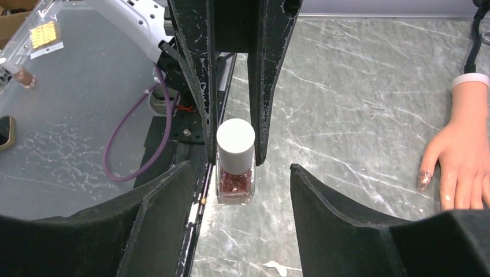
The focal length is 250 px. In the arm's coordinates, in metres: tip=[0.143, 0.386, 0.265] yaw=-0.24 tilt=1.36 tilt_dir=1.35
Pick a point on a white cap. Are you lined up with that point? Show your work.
White cap: at (235, 134)
Spot straight below the gripper: (239, 168)
Offset right in the image ≈ 0.005 m
Offset up in the image ≈ -0.004 m
Image right, in the arm's axes = (cos(yaw), sin(yaw)) = (cos(-0.24), sin(-0.24)) = (0.971, -0.238)
Image up, in the arm's axes = (-sin(yaw), cos(yaw)) = (0.238, 0.971)
Move = offset right × image right + offset up × image up = 0.005 × (0.971, -0.238) + (-0.004) × (0.238, 0.971) = (0.004, -0.005) m
New position = tip + move = (0.143, 0.386) + (0.004, -0.005) = (0.147, 0.381) m
Distance to move = √(0.004² + (-0.005)²) = 0.006 m
Lined up (within 0.02 m)? 0.006 < 0.02, so yes
